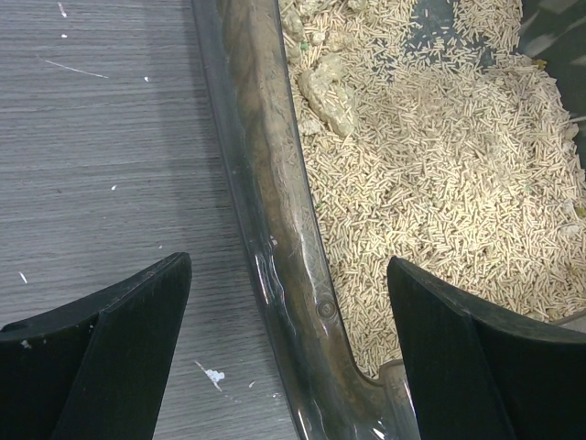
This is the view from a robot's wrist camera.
Please estimate how far the surface at (x=101, y=150) lies from the surface at (x=411, y=52). (in cm) Format: JSON
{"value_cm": 21.9}
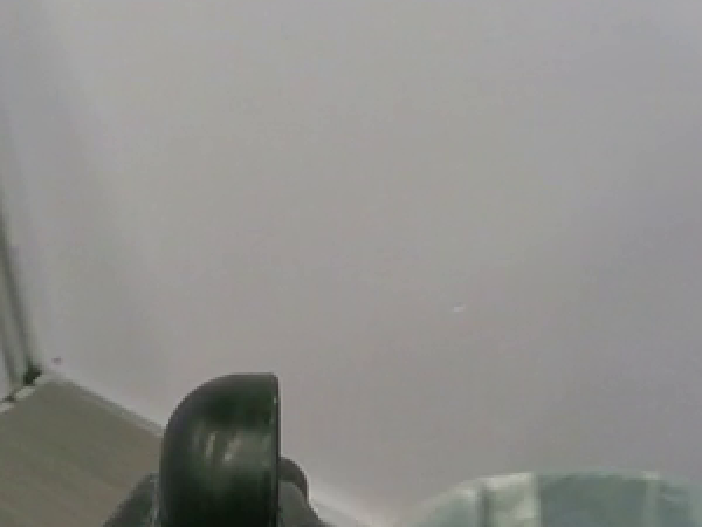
Please estimate how far the surface at (x=569, y=174) lies from the surface at (x=36, y=406). (in cm) Format: JSON
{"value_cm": 58.0}
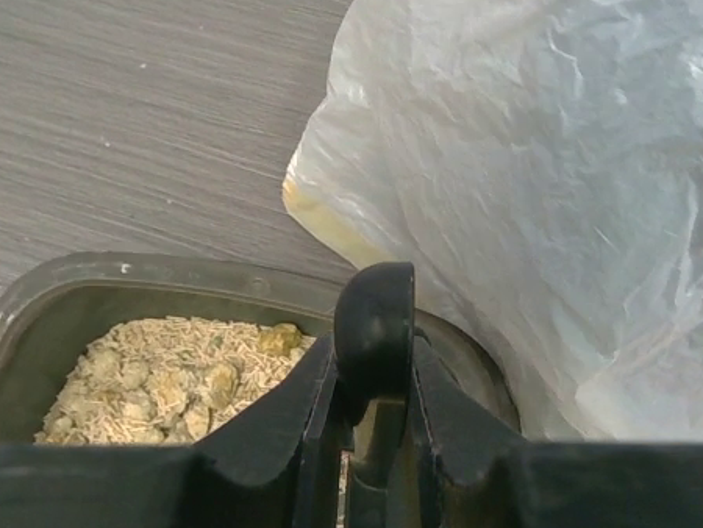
Please estimate how far the surface at (x=505, y=206) lies from the surface at (x=372, y=366). (in cm) Format: JSON
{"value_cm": 8.1}
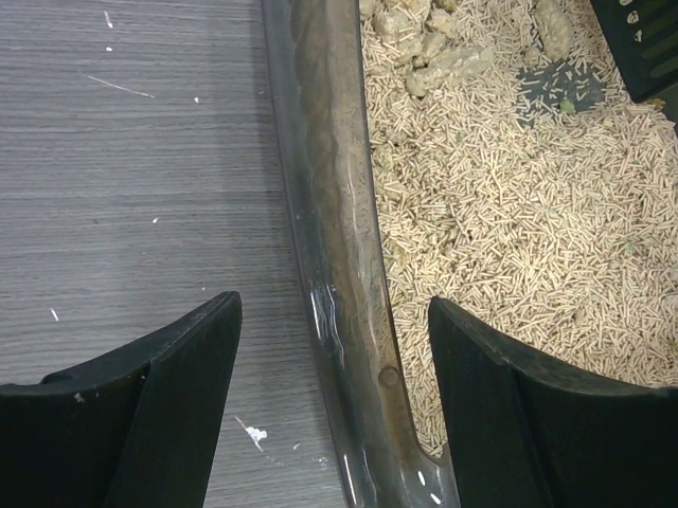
Please estimate how far the surface at (x=285, y=321) lies from the surface at (x=4, y=65). (in cm) Format: JSON
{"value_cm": 20.4}
